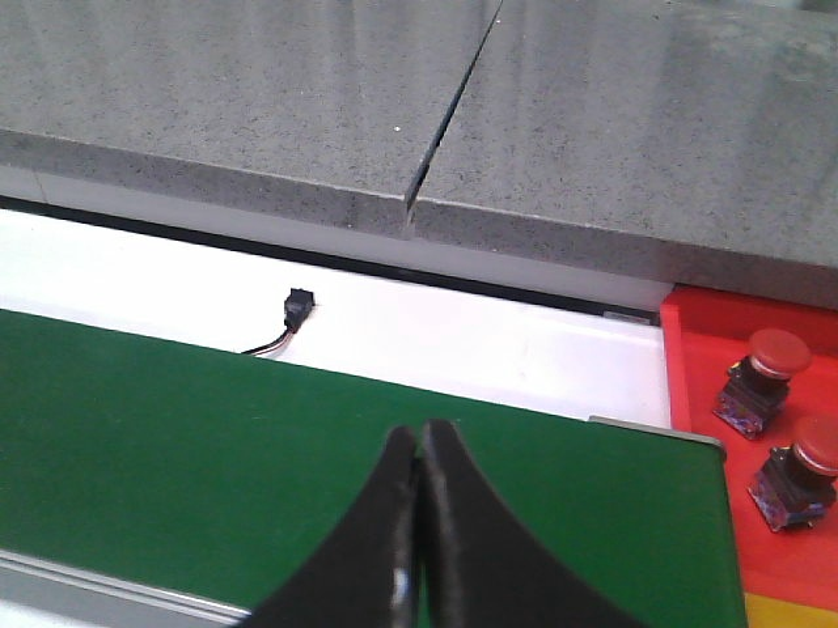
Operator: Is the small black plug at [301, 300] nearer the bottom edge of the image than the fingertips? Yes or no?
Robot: no
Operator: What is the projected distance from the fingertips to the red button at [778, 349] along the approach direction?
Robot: 288 millimetres
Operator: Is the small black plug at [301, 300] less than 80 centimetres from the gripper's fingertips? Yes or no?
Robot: yes
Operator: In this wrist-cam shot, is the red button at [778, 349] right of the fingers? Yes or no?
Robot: yes
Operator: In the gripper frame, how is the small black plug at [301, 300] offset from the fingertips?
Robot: left 100 millimetres, then down 118 millimetres, then forward 404 millimetres
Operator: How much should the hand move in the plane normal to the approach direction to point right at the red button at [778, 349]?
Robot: right 231 millimetres, then down 108 millimetres
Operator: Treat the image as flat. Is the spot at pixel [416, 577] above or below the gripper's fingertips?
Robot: below
